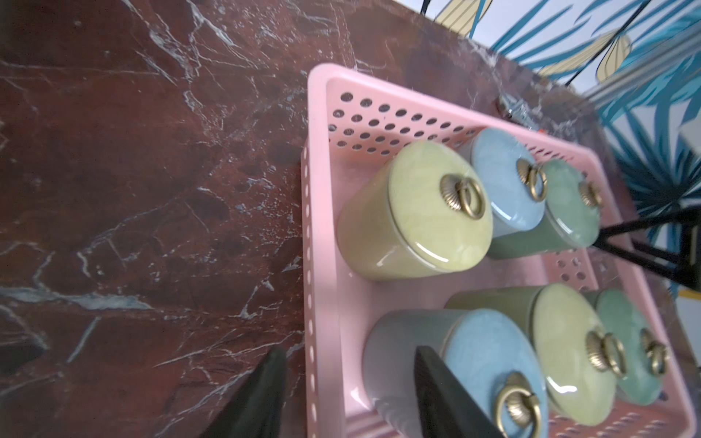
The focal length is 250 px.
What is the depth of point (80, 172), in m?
0.15
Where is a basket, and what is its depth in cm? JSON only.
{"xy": [368, 116], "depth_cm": 18.2}
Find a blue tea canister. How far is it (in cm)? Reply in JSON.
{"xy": [514, 181], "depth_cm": 17.5}
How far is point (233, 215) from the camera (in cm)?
18.0
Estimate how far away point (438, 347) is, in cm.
12.7
